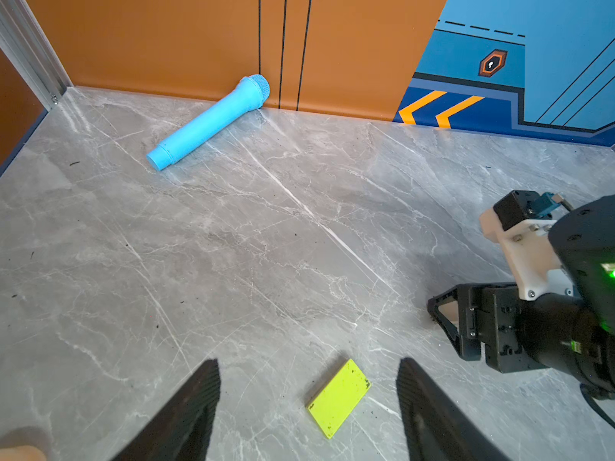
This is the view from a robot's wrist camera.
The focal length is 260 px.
Prompt: Tell me the along-axis distance from the gripper's tips to the light-blue toy microphone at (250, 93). Answer in centimetres.
Response: approx. 41.3 cm

Prompt: The gripper needs to line up with the light-blue toy microphone; what side-to-side move does that take, in centimetres?
Response: 9.1 cm left

Prompt: Vertical offset of the light-blue toy microphone w.r.t. gripper axis, end-effector frame. Answer in centimetres.
Response: 7.9 cm up

